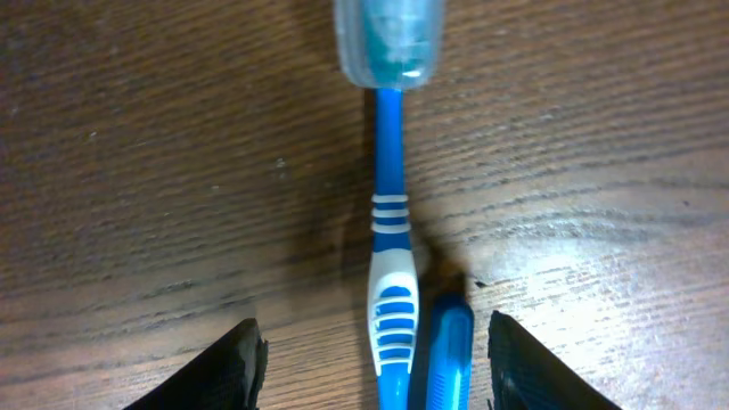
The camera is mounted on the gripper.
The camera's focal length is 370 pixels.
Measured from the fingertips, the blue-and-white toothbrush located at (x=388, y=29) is 7 centimetres away.
